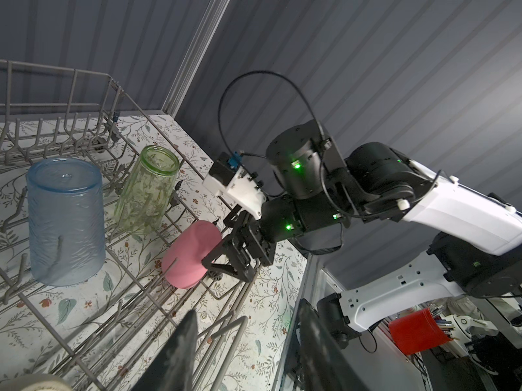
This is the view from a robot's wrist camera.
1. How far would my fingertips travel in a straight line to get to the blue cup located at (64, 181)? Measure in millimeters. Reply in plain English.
253 millimeters, roughly.
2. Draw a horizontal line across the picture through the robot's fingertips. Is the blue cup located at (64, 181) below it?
No.
